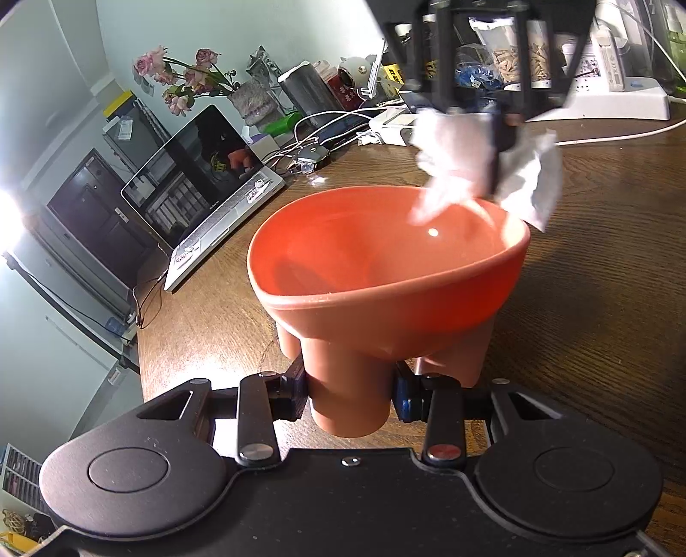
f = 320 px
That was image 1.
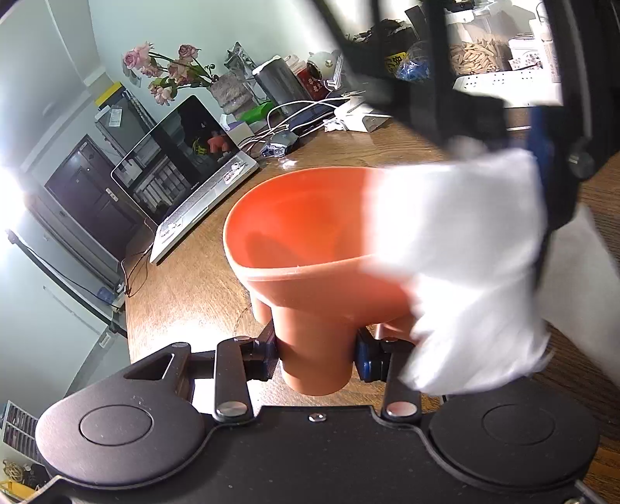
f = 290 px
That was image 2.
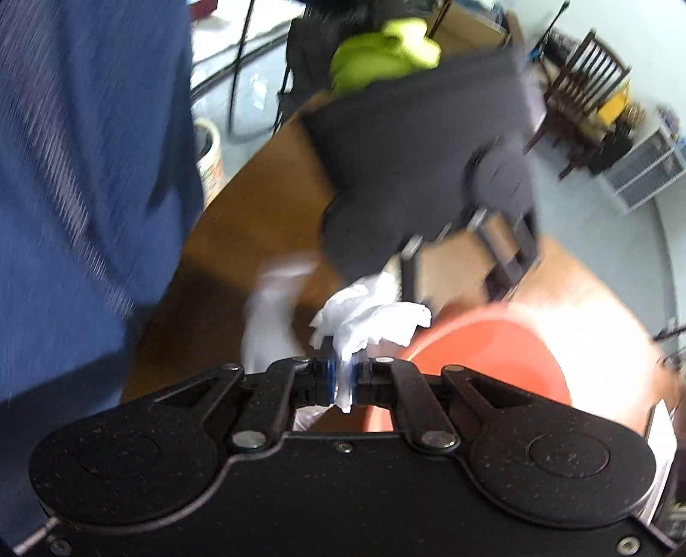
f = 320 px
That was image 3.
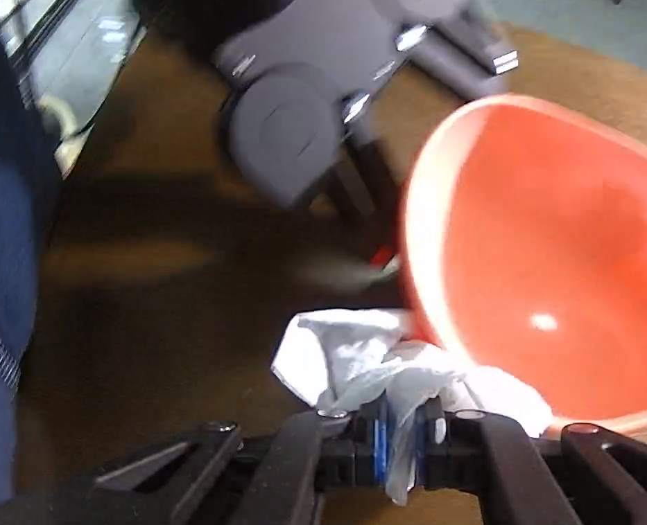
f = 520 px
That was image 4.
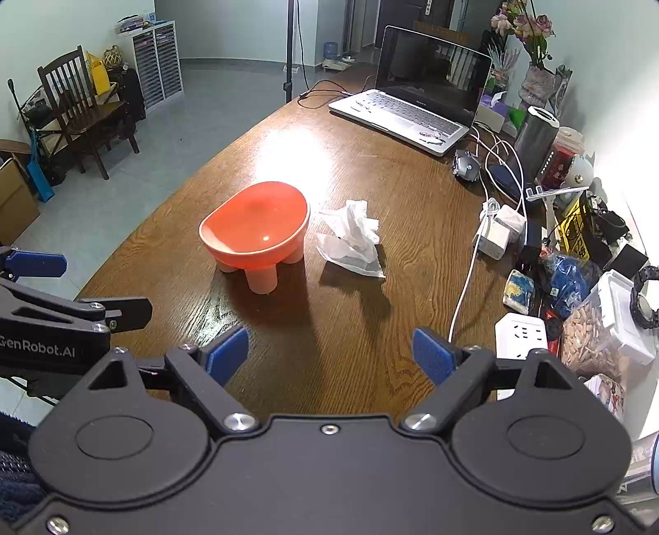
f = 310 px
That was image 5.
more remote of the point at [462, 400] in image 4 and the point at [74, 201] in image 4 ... The point at [74, 201] in image 4
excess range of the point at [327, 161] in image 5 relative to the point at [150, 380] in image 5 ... 501 millimetres
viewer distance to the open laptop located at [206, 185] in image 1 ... 703 millimetres
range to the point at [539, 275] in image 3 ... 477 millimetres
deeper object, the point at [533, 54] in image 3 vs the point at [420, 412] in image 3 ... The point at [533, 54] in image 3
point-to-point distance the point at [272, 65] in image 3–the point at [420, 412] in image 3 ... 1978 millimetres
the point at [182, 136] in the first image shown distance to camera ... 625 millimetres
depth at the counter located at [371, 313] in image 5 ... 382 millimetres
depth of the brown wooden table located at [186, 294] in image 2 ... 403 millimetres
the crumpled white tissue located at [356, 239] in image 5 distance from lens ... 402 millimetres
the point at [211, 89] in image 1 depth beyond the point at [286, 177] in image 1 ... 218 millimetres
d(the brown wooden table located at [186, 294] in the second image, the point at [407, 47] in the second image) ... 583 millimetres
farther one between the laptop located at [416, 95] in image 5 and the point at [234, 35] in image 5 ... The point at [234, 35] in image 5
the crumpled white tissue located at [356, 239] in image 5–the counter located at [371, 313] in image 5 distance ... 98 millimetres
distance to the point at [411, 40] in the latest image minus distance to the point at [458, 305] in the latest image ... 267 millimetres
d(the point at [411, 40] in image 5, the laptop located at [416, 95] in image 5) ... 167 millimetres
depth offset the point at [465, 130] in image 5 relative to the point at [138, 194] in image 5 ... -917 millimetres
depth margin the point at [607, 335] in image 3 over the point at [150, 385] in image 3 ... 219 millimetres
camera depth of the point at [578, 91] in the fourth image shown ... 411 millimetres
